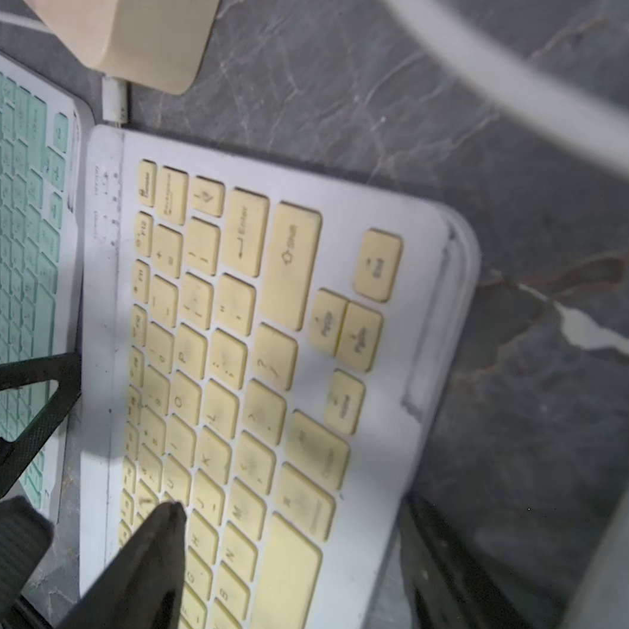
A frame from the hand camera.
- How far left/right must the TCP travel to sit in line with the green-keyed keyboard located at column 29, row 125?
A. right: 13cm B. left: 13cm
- B
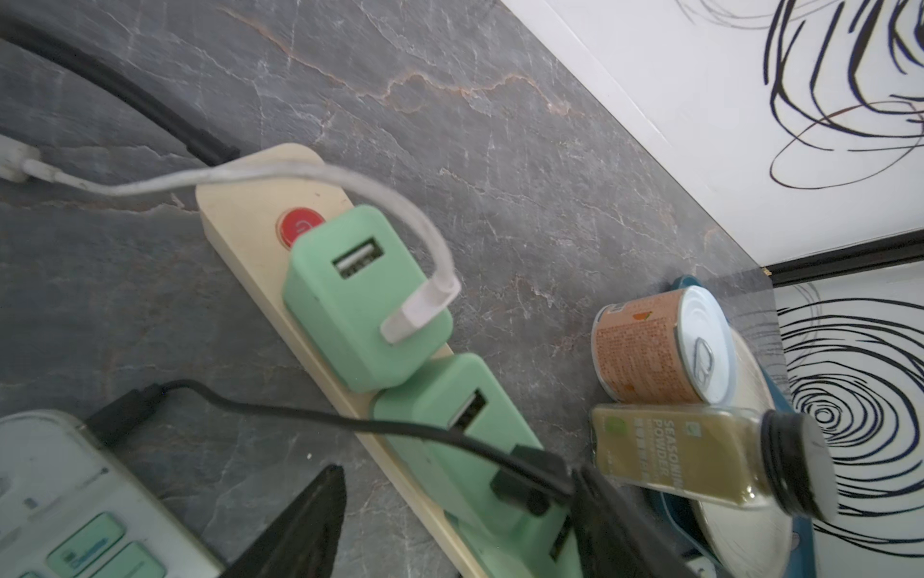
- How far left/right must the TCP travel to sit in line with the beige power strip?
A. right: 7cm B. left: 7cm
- B
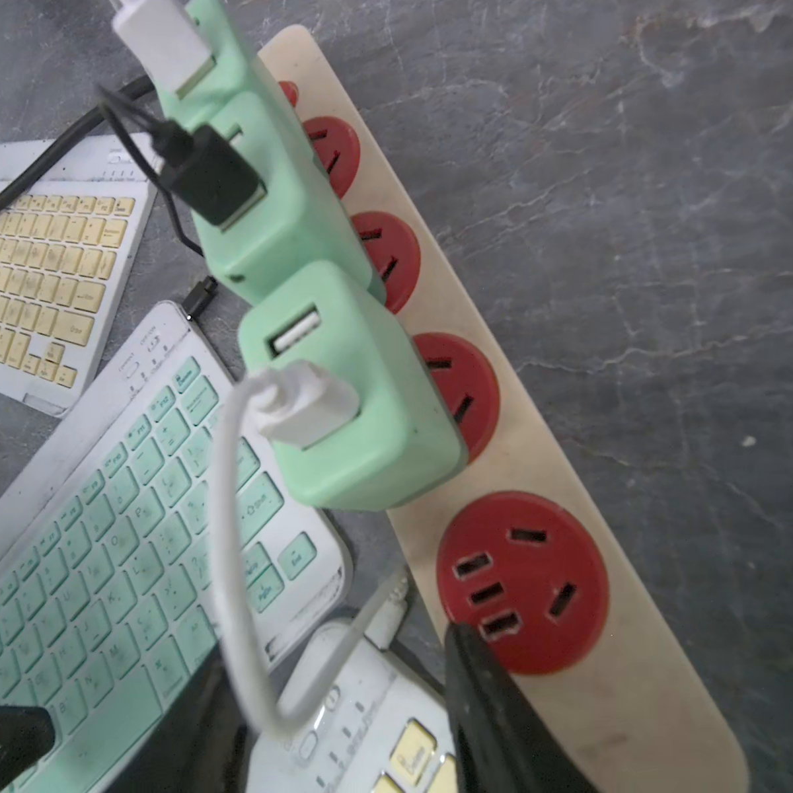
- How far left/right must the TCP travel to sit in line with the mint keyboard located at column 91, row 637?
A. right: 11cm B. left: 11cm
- B
